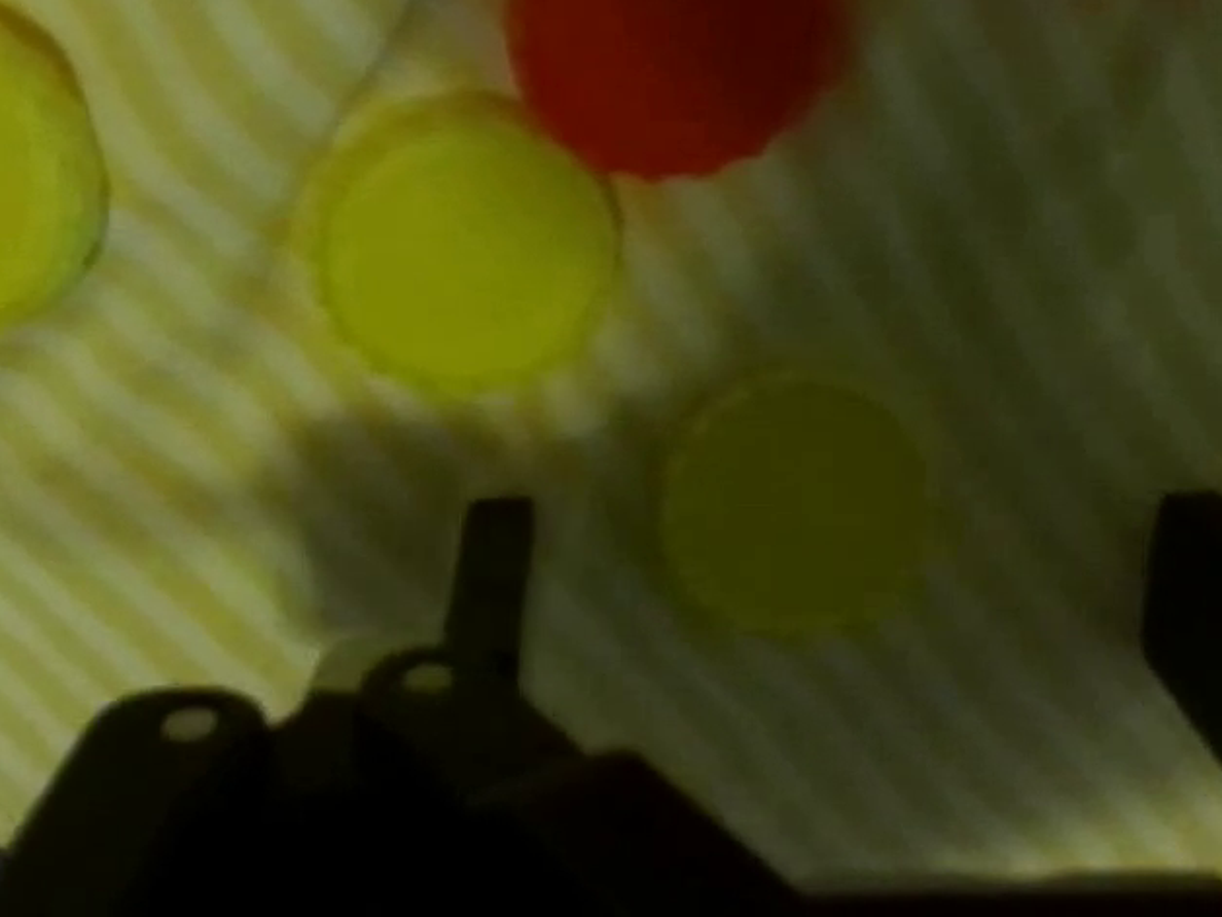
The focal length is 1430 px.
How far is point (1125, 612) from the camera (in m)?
0.166
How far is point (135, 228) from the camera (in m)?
0.144
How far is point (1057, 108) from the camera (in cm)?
14.1
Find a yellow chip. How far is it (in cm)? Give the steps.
Pixel: (800, 499)
Opposite edges: (654, 503), (940, 503)
Apparent size = 940 − 654 = 286 px
Real size ≈ 3.2 cm
Depth = focal length × real size / apparent size = 1430 × 3.2 / 286 = 16.0 cm
